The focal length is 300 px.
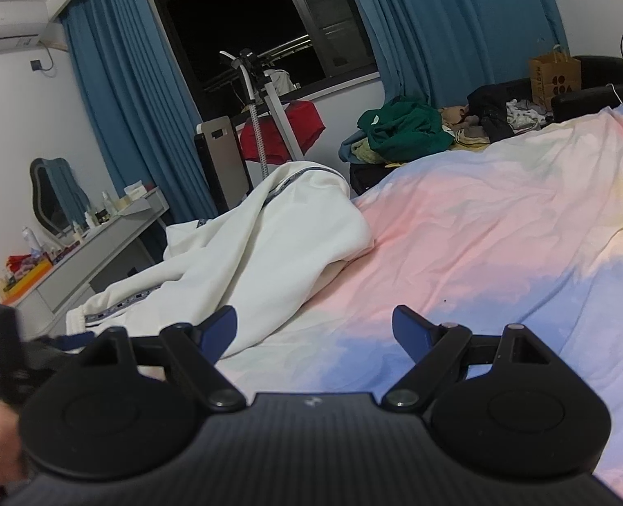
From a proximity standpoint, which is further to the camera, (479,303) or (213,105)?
(213,105)

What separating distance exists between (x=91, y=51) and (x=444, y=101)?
8.885 feet

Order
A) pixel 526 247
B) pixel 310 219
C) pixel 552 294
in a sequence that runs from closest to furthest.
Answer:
pixel 552 294, pixel 526 247, pixel 310 219

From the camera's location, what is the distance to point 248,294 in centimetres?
39.3

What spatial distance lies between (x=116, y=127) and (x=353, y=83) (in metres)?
1.80

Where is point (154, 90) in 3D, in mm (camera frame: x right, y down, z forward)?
(-1126, -1144, 1732)

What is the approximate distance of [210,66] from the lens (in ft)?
6.43

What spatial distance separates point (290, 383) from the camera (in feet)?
0.96

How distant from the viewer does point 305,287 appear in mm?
378

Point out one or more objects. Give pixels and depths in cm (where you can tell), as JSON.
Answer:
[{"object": "grey dressing table", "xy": [85, 262], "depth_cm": 122.2}, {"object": "garment steamer stand", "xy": [272, 105], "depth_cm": 112.2}, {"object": "paper bag", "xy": [555, 78]}, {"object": "bed sheet", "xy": [494, 237], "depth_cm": 34.8}]

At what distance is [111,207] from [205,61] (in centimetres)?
132.1

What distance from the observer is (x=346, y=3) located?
1.52 meters

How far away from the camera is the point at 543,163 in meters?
0.44

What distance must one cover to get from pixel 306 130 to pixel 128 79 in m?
1.54

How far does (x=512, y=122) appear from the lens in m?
1.18

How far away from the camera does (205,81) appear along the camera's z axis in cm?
204.5

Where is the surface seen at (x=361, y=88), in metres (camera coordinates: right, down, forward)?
(0.306, -1.022, 1.677)

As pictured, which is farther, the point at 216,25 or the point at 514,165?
the point at 216,25
